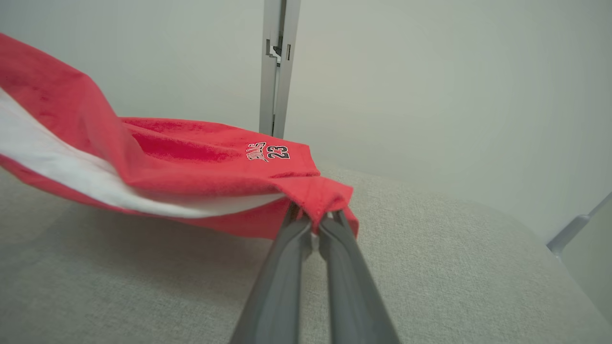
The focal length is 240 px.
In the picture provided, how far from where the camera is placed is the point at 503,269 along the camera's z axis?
0.267 metres

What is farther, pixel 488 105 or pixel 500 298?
pixel 488 105

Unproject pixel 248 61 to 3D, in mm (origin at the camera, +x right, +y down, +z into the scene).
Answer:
(-145, -278, 601)

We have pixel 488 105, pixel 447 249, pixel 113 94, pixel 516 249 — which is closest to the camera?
pixel 447 249

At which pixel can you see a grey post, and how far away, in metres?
(274, 67), 0.601 metres

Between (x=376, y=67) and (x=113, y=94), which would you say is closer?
(x=376, y=67)

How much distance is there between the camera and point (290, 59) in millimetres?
581

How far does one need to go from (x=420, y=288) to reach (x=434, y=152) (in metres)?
0.506

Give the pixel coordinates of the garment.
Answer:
[191,167]

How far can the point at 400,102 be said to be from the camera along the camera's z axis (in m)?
0.590

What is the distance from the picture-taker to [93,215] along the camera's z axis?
226 mm

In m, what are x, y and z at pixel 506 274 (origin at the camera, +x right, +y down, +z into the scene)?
(0.228, 0.118, 0.262)

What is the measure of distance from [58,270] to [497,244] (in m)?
0.467

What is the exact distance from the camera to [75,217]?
22.0 centimetres

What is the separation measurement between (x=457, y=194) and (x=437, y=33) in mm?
441

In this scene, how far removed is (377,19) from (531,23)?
31.3 centimetres

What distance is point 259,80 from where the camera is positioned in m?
0.621

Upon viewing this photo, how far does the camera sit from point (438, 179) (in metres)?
0.681

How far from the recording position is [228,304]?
7.20 inches
